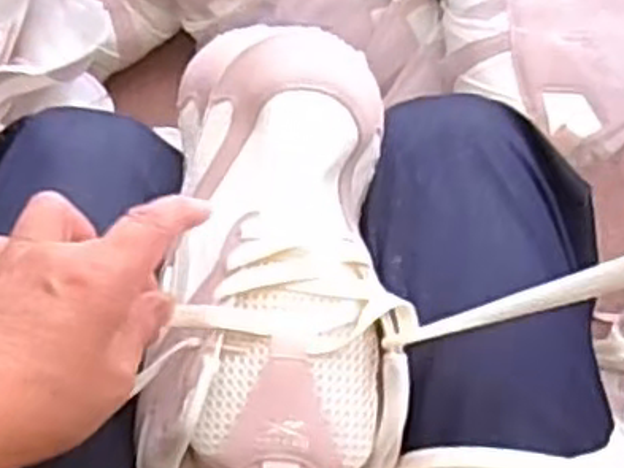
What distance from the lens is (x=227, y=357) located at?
0.41 metres

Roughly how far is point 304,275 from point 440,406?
0.273 feet

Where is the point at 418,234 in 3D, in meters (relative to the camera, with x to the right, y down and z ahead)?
(0.050, 0.001, 0.465)

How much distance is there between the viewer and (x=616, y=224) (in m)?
0.92

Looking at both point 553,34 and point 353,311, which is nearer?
point 353,311

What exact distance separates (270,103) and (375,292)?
0.10 meters

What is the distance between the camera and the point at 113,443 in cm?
42.0

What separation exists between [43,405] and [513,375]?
0.21 m

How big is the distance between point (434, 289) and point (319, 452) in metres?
0.09

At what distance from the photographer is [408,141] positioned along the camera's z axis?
489mm

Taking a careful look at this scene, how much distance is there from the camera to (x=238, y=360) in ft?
1.34

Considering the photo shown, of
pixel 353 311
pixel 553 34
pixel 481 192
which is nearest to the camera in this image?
pixel 353 311

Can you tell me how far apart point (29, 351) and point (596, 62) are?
0.51m

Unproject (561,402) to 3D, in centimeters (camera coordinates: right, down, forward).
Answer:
(10.8, 7.4, 43.0)

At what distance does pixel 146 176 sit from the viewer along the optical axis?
0.47m

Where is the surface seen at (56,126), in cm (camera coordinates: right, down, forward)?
(-12.3, -5.1, 47.7)

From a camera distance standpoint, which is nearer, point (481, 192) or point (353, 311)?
point (353, 311)

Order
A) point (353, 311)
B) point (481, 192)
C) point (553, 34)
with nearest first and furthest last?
point (353, 311)
point (481, 192)
point (553, 34)

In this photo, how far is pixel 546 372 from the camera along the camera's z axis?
43.4cm

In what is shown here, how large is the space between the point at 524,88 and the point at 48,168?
1.203 ft

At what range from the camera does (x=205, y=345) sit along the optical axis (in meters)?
0.40

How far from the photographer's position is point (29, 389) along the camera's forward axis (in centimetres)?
31.1
